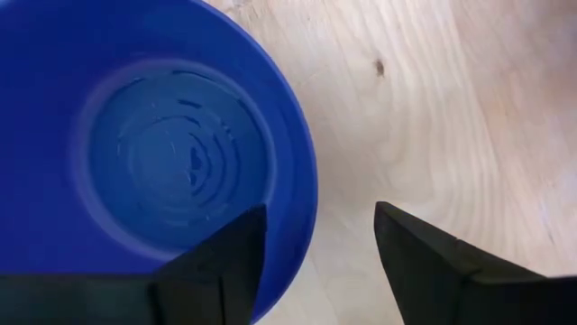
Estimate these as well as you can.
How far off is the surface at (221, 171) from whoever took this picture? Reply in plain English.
The surface at (221, 171) appears at a camera distance of 14 centimetres.
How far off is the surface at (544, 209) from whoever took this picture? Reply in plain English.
The surface at (544, 209) appears at a camera distance of 13 centimetres.
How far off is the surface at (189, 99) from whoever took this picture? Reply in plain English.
The surface at (189, 99) appears at a camera distance of 13 centimetres.
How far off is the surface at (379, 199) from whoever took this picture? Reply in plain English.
The surface at (379, 199) appears at a camera distance of 14 centimetres.
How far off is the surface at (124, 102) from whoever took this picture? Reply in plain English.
The surface at (124, 102) appears at a camera distance of 13 centimetres.
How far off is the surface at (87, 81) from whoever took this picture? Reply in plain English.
The surface at (87, 81) appears at a camera distance of 12 centimetres.
